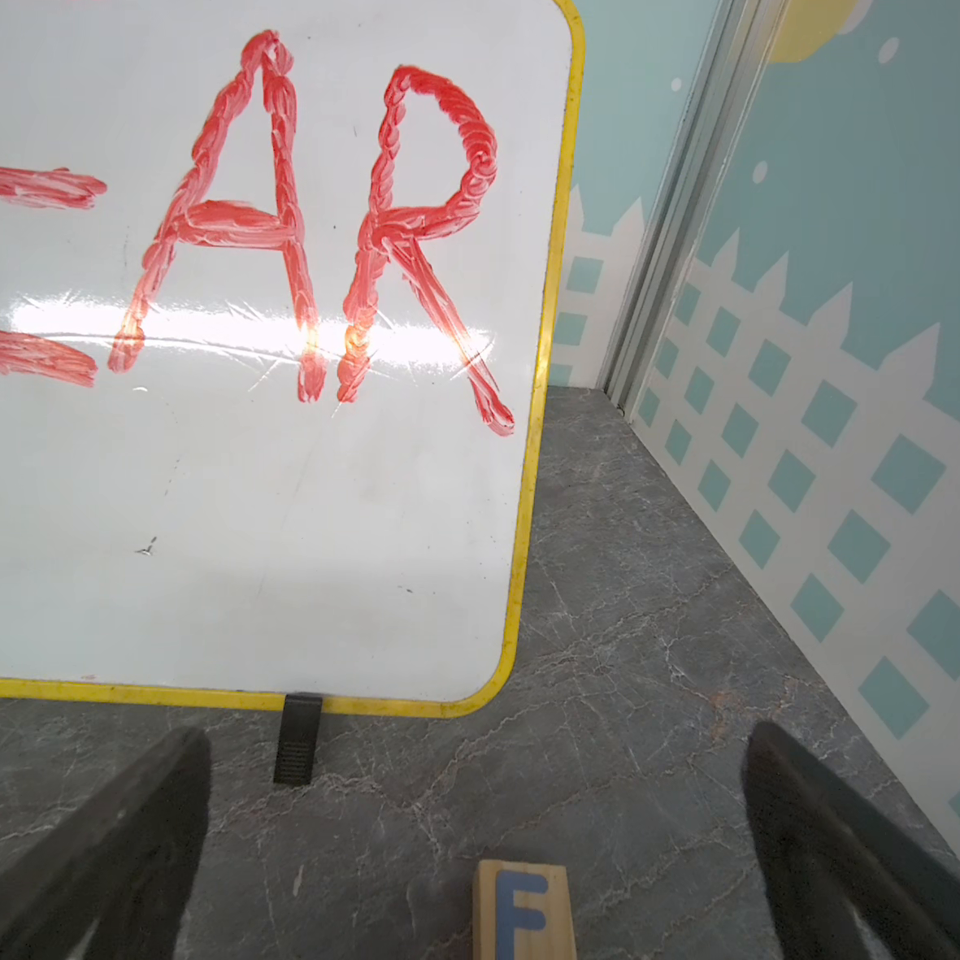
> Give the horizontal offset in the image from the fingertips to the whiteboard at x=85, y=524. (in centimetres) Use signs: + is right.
-14.2
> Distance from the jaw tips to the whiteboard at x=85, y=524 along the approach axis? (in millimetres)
102
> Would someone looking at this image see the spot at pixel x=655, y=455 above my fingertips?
yes
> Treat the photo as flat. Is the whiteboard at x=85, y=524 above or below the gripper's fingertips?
above
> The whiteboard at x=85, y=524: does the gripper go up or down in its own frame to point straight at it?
down
